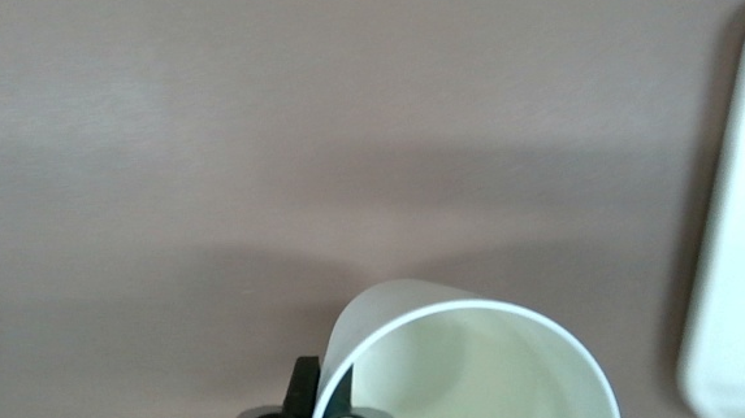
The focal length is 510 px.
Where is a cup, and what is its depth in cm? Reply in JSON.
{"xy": [437, 355], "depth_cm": 21.1}
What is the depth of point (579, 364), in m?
0.144
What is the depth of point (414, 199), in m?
0.242
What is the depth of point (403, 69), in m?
0.234
